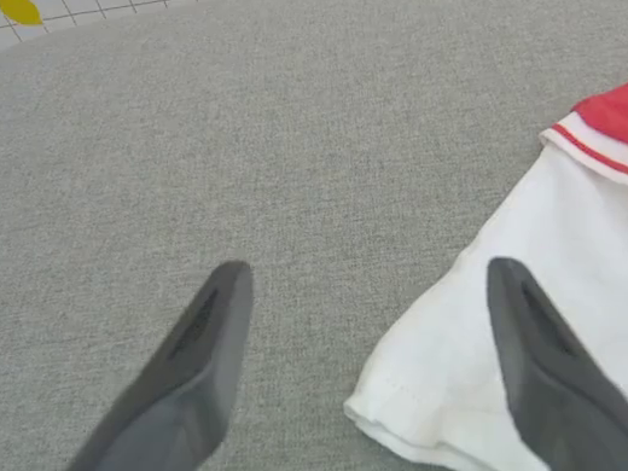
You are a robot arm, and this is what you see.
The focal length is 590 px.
Comparing pixel <47, 60> with pixel <173, 402>, the object at greater depth is pixel <47, 60>.
Measured from the camera, pixel <42, 147> is 30.2 cm away.
The depth of pixel <539, 50> is 26.6 cm.
Measured from the camera, pixel <105, 274> is 23.2 cm away.
